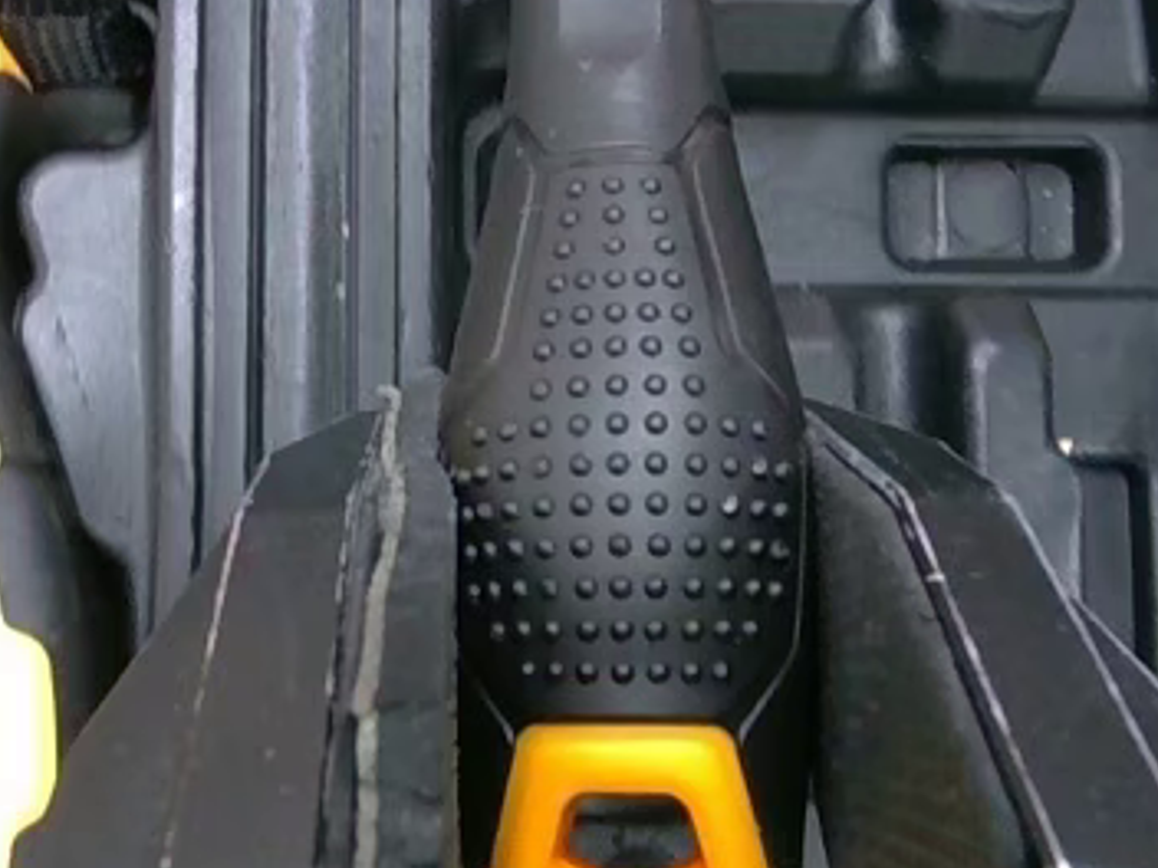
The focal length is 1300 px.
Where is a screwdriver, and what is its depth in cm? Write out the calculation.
Location: (623, 406)
Edges: (465, 302), (770, 287)
Size in the image = √((770 − 465)² + (302 − 287)²) = 305 px
Real size ≈ 2.0 cm
Depth = focal length × real size ÷ size in the image = 1300 × 2.0 ÷ 305 = 8.5 cm
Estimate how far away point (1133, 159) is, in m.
0.130
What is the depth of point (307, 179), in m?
0.113
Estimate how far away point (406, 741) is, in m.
0.060
